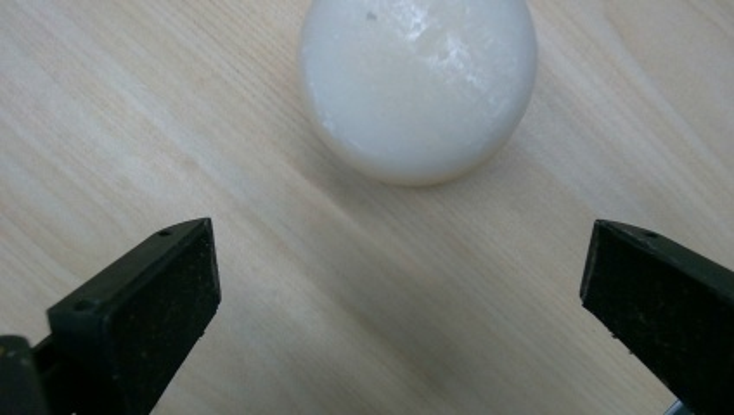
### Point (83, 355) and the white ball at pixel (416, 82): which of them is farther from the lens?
The white ball at pixel (416, 82)

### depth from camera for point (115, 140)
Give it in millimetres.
~138 millimetres

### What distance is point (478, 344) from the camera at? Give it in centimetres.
~13.8 centimetres

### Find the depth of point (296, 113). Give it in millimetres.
~136 millimetres

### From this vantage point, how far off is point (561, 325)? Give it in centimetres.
~13.7 centimetres

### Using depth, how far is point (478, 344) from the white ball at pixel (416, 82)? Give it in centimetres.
~9.8 centimetres

